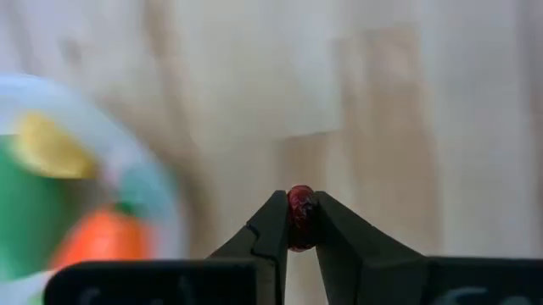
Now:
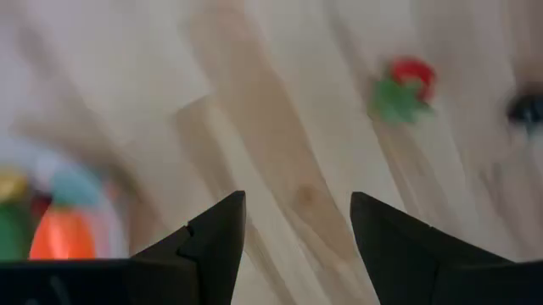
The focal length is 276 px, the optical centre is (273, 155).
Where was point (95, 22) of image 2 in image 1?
[233, 14]
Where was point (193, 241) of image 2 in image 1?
on the gripper
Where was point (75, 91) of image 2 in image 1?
[181, 82]
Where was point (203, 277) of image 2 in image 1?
on the gripper
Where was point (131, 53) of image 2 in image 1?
[259, 57]
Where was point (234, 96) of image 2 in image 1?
[366, 140]
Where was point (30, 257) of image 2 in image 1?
[65, 256]
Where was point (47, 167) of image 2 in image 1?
[125, 158]
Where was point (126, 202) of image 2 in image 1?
[188, 222]
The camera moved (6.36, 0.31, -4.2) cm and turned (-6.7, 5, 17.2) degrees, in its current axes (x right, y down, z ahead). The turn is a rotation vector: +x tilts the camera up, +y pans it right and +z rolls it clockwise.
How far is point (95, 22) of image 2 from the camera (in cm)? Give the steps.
Match in image 1: (233, 14)
Lens distortion: small
Without the rotation = (233, 14) rotated by (6.7, -5, -17.2) degrees = (156, -9)
Shift in x = 156 − 95 = 61 px
Pixels from centre = 156 − 273 = -117 px
Depth = (focal length × move right − pixels from centre × move ahead) / shift = (276 × 6.36 − (-117) × (-4.2)) / 61 = (1755.36 − 491.4) / 61 = 1263.96 / 61 = 20.7 cm
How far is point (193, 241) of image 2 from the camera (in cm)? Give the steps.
Match in image 1: it moves with the camera, so can't triangulate
Estimated depth ≈ 6.5 cm
